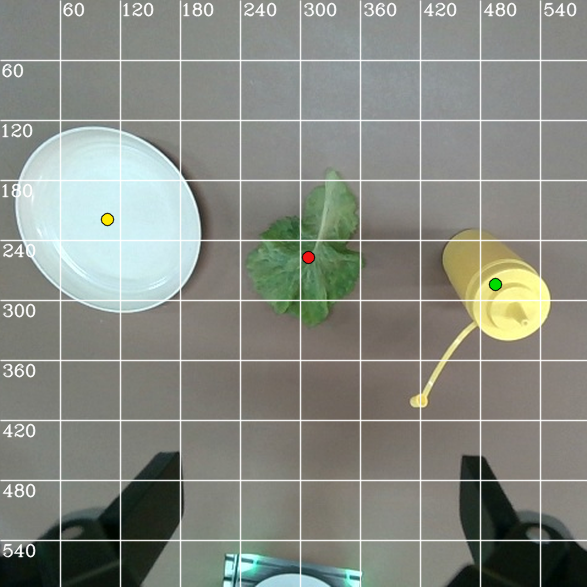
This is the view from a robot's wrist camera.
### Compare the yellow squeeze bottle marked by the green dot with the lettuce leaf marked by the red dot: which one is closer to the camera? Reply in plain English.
The yellow squeeze bottle is in front.

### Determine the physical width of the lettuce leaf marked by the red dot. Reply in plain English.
My estimate is 14.6 centimetres.

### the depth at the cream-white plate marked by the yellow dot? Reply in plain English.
Roughly 52.1 centimetres.

